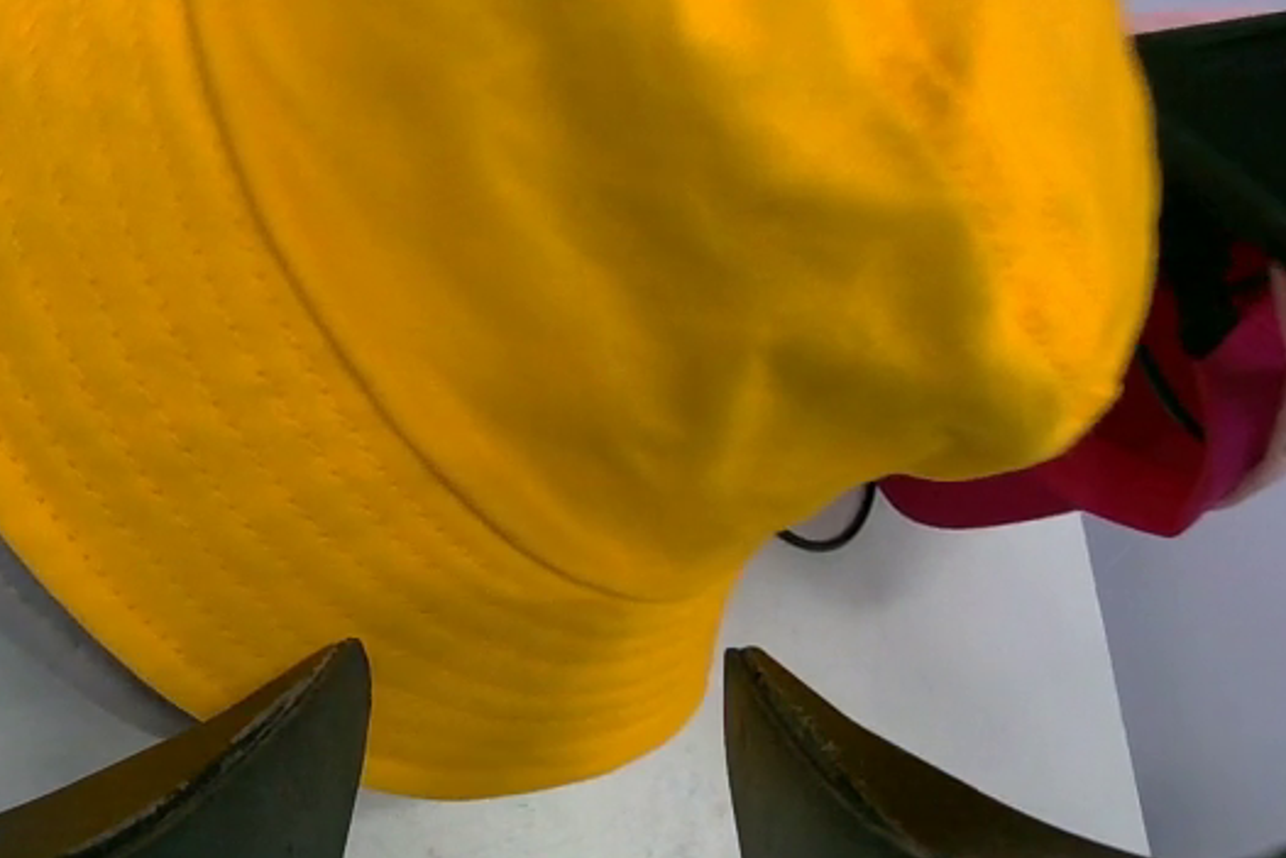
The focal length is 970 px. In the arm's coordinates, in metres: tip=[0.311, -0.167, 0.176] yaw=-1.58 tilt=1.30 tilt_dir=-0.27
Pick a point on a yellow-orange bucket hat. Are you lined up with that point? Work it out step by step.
Yellow-orange bucket hat: at (421, 306)
Where the gripper would land if it went straight down: (177, 741)
Error right in the picture: about -0.035 m (as if seen from straight overhead; perspective puts the point's pixel right of the landing spot)
Error up in the picture: about 0.042 m
Picture right, in the arm's axes = (cos(yaw), sin(yaw)) = (cos(-1.58), sin(-1.58)) = (-0.009, -1.000)
Picture up, in the arm's axes = (-sin(yaw), cos(yaw)) = (1.000, -0.009)
Move = error right * picture right + error up * picture up = -0.035 * (-0.009, -1.000) + 0.042 * (1.000, -0.009) = (0.042, 0.035) m
Goal = tip + move = (0.311, -0.167) + (0.042, 0.035) = (0.353, -0.132) m
Distance to move = sqrt(0.042^2 + 0.035^2) = 0.055 m
Lined up (within 0.02 m)? 0.055 >= 0.02, so no
